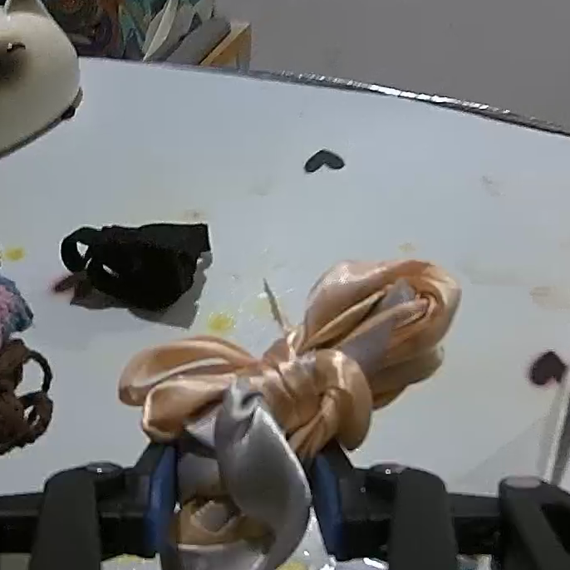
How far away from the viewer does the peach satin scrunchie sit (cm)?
12.7 centimetres.
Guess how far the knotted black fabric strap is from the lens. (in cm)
35.5 centimetres.
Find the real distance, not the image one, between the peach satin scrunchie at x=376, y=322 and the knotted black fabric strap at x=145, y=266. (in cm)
24.5 centimetres.
